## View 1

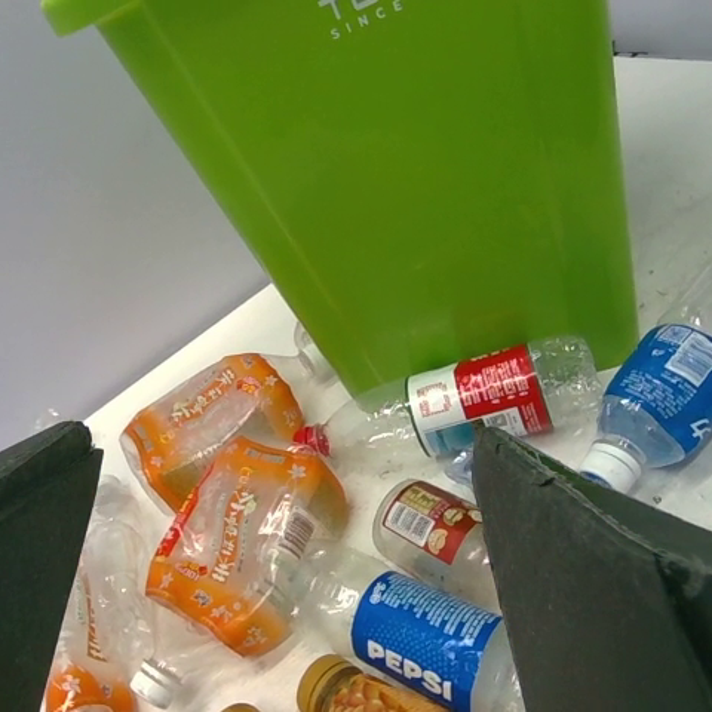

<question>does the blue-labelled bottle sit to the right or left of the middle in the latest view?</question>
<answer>right</answer>
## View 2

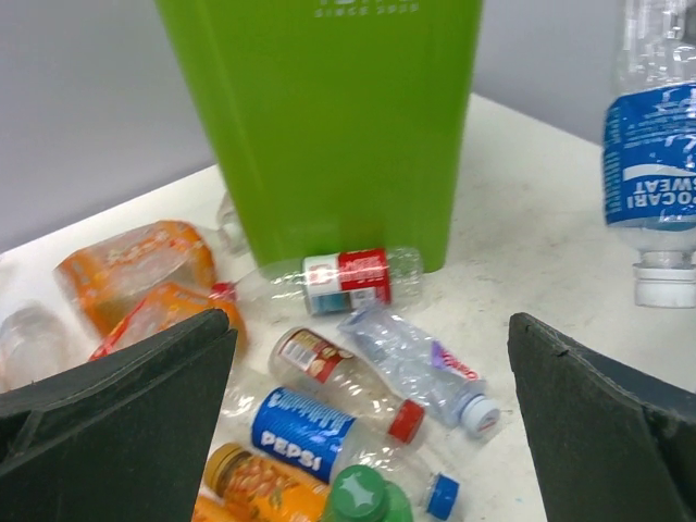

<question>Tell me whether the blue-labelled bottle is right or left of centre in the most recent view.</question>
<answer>right</answer>
